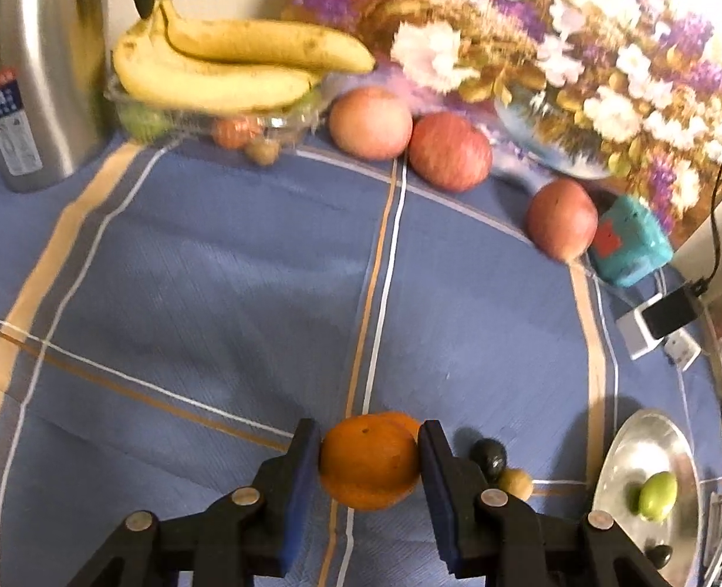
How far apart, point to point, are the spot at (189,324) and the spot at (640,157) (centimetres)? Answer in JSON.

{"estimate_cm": 48.0}

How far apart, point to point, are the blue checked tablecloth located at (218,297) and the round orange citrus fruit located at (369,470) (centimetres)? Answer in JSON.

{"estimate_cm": 14.7}

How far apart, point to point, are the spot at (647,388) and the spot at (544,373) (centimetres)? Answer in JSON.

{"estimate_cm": 18.4}

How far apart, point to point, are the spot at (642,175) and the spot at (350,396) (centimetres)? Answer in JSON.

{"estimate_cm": 42.7}

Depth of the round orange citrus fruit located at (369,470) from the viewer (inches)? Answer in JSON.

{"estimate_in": 3.9}

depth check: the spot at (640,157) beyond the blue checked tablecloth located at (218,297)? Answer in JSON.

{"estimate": true}

